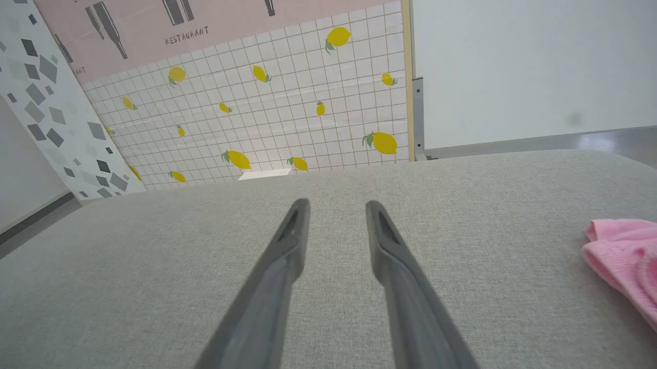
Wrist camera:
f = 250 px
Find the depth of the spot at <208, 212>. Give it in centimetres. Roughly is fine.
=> ~38 centimetres
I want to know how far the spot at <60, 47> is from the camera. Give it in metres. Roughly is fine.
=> ~0.89 metres
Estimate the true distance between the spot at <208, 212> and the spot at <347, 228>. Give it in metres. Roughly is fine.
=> ~0.22 metres
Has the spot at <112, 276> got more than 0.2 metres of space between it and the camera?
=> yes
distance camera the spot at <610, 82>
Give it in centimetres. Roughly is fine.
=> ~82 centimetres
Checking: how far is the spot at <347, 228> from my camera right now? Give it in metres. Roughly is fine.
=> ~0.29 metres
